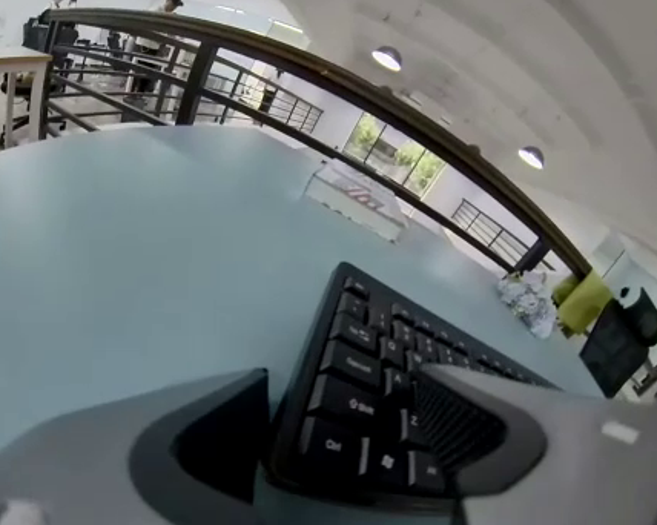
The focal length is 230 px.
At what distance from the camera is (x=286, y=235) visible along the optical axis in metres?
0.228

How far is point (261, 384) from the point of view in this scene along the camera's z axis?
0.328 feet

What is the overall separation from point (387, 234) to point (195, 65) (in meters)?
0.853

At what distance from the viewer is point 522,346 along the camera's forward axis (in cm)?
30.3

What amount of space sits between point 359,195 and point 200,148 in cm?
24.9

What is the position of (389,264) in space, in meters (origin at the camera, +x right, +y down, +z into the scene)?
(0.078, 0.003, 0.289)

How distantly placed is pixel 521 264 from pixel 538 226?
0.166 m

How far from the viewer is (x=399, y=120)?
572mm

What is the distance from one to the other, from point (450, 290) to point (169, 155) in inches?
16.83

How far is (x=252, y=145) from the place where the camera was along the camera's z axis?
0.421 m

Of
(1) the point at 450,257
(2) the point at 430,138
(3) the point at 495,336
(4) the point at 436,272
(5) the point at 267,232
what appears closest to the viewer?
(5) the point at 267,232

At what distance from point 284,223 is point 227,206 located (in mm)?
61

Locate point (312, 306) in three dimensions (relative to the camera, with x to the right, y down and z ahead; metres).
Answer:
(-0.012, 0.032, 0.167)

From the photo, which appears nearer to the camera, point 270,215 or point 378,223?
point 270,215

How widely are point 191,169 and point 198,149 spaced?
0.256 feet

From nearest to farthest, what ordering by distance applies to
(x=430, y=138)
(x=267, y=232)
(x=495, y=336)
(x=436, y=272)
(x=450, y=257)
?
(x=267, y=232) < (x=495, y=336) < (x=436, y=272) < (x=450, y=257) < (x=430, y=138)

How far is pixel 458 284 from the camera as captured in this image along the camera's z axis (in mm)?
364

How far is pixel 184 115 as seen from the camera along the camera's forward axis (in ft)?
2.200

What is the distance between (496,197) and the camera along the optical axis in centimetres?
61.9

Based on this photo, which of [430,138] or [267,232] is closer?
[267,232]

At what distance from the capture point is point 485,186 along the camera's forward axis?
2.002 feet

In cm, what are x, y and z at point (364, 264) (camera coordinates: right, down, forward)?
(4.1, 0.3, 25.7)

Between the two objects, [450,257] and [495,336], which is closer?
[495,336]
